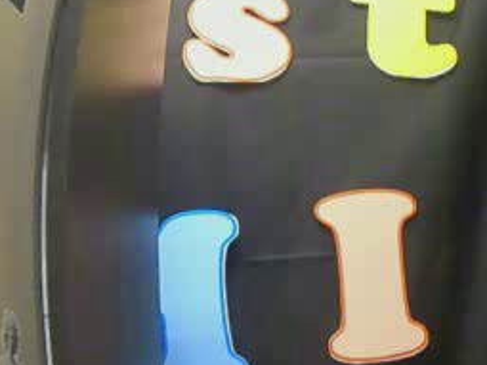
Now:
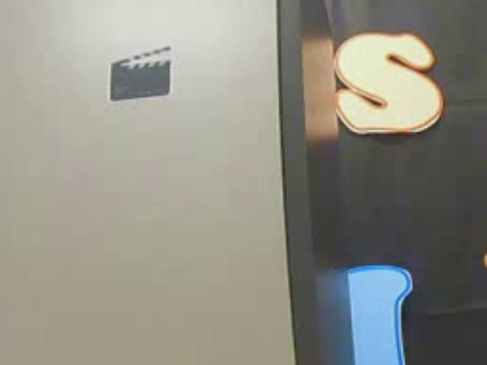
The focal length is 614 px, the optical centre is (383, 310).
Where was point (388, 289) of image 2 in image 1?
[215, 234]
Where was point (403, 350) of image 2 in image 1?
[226, 294]
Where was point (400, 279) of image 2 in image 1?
[227, 225]
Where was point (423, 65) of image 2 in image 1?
[277, 19]
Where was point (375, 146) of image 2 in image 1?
[216, 94]
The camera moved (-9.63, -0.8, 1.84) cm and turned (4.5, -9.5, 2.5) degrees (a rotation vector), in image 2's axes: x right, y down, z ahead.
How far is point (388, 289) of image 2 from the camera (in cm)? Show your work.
Match in image 1: (215, 234)
Lens distortion: too large to triangulate
Depth ≈ 76.7 cm
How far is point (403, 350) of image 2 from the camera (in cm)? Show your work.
Match in image 1: (226, 294)
Lens distortion: too large to triangulate
Depth ≈ 78.0 cm
